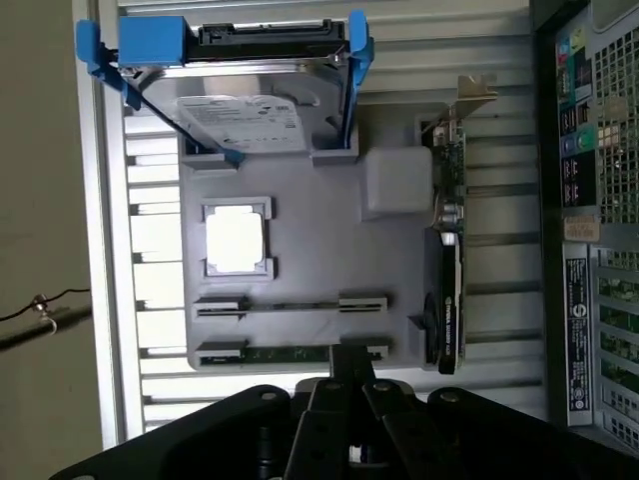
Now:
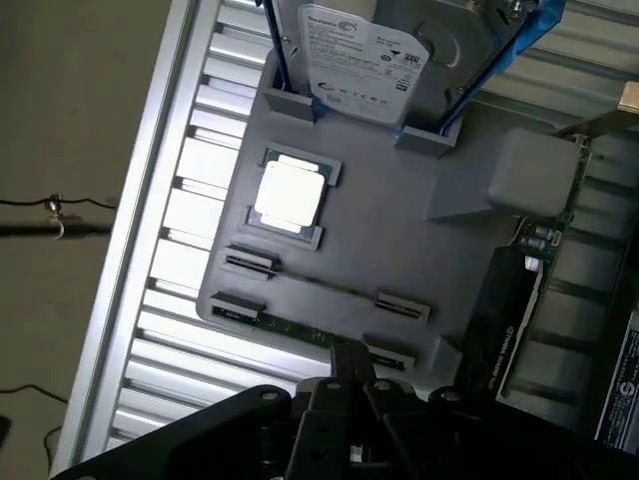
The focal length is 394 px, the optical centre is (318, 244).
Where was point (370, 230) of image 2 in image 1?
[316, 246]
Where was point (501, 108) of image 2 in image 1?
[396, 102]
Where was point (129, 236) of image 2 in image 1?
[109, 319]
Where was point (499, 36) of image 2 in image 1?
[337, 78]
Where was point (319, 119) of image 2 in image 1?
[240, 163]
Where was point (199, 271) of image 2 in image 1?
[180, 329]
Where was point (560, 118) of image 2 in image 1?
[452, 94]
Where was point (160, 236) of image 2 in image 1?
[137, 309]
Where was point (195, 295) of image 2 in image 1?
[184, 351]
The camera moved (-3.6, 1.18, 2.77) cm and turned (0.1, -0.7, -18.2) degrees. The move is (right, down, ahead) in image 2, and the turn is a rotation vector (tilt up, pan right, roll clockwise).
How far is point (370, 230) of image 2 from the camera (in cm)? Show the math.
In image 1: (316, 246)
Lens distortion: small
With the camera's turn undone = (316, 246) rotated by (-0.1, 0.7, 18.2) degrees = (320, 247)
Disparity in x = 320 − 370 = -50 px
Pixels from centre = 320 − 318 = 2 px
Depth = (focal length × move right − pixels from centre × move ahead) ÷ disparity = (394 × (-3.6) − 2 × 2.77) ÷ (-50) = (-1418.4 − 5.54) ÷ (-50) = -1423.94 ÷ (-50) = 28.5 cm
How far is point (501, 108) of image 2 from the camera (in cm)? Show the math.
In image 1: (396, 102)
Lens distortion: small
With the camera's turn undone = (396, 102) rotated by (-0.1, 0.7, 18.2) degrees = (441, 135)
Disparity in x = 441 − 501 = -60 px
Pixels from centre = 441 − 318 = 123 px
Depth = (focal length × move right − pixels from centre × move ahead) ÷ disparity = (394 × (-3.6) − 123 × 2.77) ÷ (-60) = (-1418.4 − 340.71) ÷ (-60) = -1759.11 ÷ (-60) = 29.3 cm
